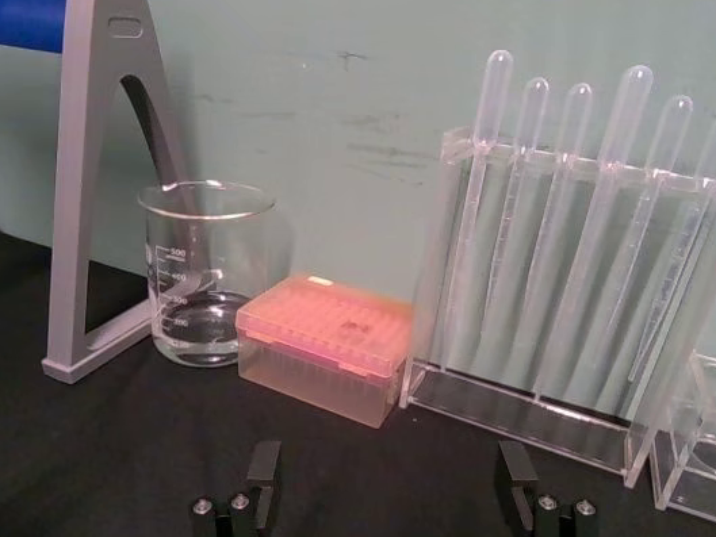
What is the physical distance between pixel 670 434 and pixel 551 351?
0.296 ft

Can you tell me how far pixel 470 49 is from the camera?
33.9 cm

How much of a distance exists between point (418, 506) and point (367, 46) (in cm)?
29.3

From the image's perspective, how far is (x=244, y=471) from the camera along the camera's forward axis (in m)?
0.30

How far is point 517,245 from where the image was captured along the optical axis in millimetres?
364

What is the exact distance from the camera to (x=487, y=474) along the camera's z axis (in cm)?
31.4

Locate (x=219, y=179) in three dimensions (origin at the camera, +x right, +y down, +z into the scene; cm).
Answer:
(-11.5, -7.4, 44.7)

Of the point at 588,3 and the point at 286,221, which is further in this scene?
the point at 286,221

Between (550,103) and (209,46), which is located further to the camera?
(209,46)

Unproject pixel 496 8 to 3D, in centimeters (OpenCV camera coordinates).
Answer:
(8.4, -15.7, 32.5)

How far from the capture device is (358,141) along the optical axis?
1.278 feet

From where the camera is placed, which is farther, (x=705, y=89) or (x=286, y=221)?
(x=286, y=221)

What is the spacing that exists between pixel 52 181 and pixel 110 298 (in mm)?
152

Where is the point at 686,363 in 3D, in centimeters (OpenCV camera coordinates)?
(18.2, 5.3, 28.9)

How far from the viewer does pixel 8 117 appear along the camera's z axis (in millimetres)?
521

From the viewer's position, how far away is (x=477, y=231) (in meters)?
0.37

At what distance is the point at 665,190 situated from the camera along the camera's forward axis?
0.29 metres

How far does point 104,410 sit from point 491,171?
293 mm

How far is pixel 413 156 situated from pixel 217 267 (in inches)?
6.12

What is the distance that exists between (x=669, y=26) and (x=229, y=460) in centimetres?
34.8

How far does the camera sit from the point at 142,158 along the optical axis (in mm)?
469
